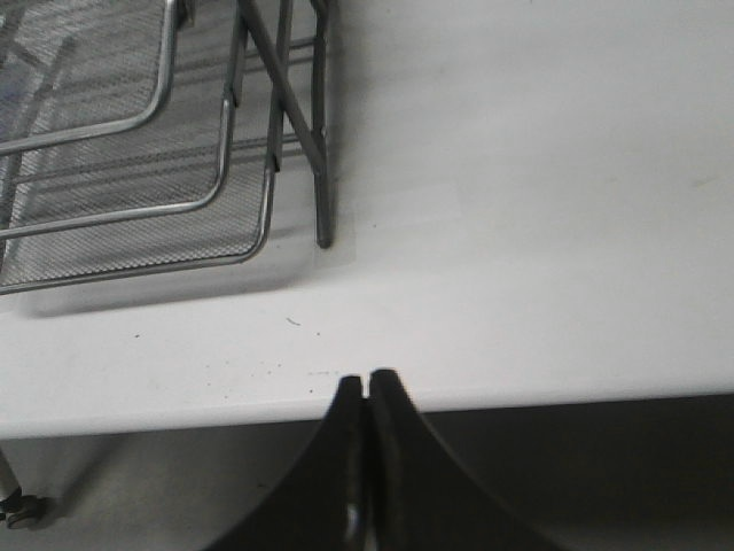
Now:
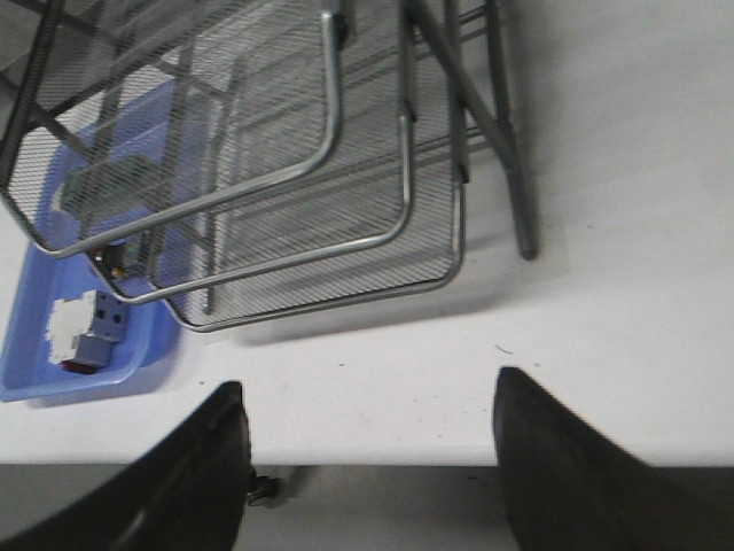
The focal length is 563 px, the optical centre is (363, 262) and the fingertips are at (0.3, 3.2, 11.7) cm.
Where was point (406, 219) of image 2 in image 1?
[219, 190]
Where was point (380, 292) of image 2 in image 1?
[185, 262]
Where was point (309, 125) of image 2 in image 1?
[136, 95]
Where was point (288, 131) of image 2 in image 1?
[113, 101]
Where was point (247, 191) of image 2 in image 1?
[64, 140]
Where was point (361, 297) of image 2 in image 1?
[166, 267]
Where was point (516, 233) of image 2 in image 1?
[316, 225]
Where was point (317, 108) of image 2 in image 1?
[147, 82]
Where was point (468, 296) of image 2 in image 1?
[268, 277]
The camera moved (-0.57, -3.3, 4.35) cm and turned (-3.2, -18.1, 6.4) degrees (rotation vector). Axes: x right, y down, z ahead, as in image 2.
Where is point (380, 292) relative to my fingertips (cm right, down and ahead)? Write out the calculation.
Same point in image 1: (185, 262)
Lens distortion: small
Corrected for the turn = (185, 262) rotated by (3.2, 18.1, -6.4) degrees = (367, 240)
Disparity in y = 240 - 292 = -52 px
Pixels from centre = 240 - 262 = -22 px
Depth = (focal length · move down - pixels from centre · move ahead) / disparity = (563 · (-3.3) - (-22) · 4.35) / (-52) = (-1857.9 - (-95.7)) / (-52) = -1762.2 / (-52) = 33.9 cm
Right of the camera = (x - centre x) · depth / focal length = (380 - 363) · 33.9 / 563 = 1.0 cm
Down from the camera = (y - centre y) · depth / focal length = (292 - 262) · 33.9 / 563 = 1.8 cm
From the fingertips = (right, down, depth) - fingertips = (1.0, 1.8, 33.9) - (0.3, 3.2, 11.7) = (0.7, -1.4, 22.2) cm
Between the fingers? no
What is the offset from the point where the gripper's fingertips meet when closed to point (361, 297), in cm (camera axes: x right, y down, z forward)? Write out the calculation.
Same point in image 1: (166, 267)
Lens distortion: small
Corrected for the turn = (166, 267) rotated by (3.2, 18.1, -6.4) degrees = (351, 247)
Disparity in y = 247 - 297 = -50 px
Pixels from centre = 247 - 262 = -15 px
Depth = (focal length · move down - pixels from centre · move ahead) / disparity = (563 · (-3.3) - (-15) · 4.35) / (-50) = (-1857.9 - (-65.25)) / (-50) = -1792.65 / (-50) = 35.9 cm
Right of the camera = (x - centre x) · depth / focal length = (361 - 363) · 35.9 / 563 = -0.1 cm
Down from the camera = (y - centre y) · depth / focal length = (297 - 262) · 35.9 / 563 = 2.2 cm
From the fingertips = (right, down, depth) - fingertips = (-0.1, 2.2, 35.9) - (0.3, 3.2, 11.7) = (-0.4, -1.0, 24.2) cm
Between the fingers? no
